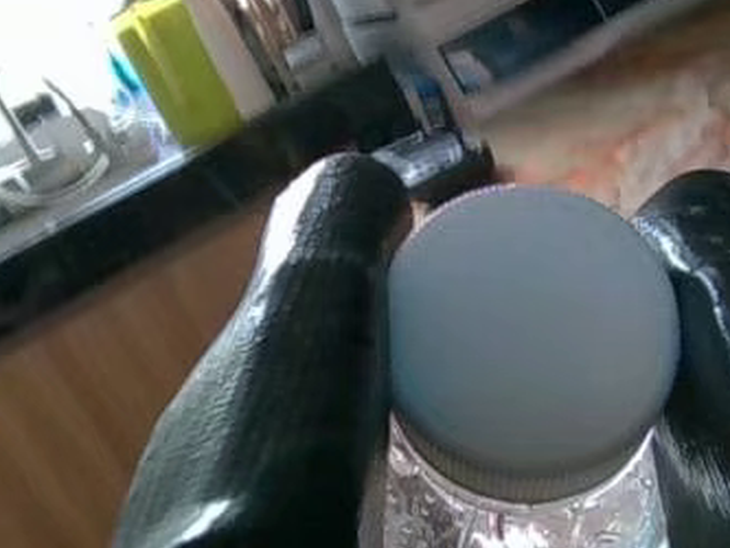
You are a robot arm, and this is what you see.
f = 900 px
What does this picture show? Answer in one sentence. Two shiny black gripper fingers are on either side of a clear container with a round grey lid, with a blurry counter behind them.
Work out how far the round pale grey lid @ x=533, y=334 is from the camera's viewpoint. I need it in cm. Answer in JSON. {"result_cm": 7.9}
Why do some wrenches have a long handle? A longer handle gives more leverage, so it takes less force to turn a tight bolt.
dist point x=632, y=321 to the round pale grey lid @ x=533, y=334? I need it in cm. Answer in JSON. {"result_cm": 0.9}
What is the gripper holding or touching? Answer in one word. Container
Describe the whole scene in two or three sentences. A gripper with glossy black fingers is around a clear container topped by a round, ridged grey lid. Behind it is a tilted view of a counter with a dark edge and a brown wood-like front. A yellow-green object and other blurry items stand near the bright upper left.
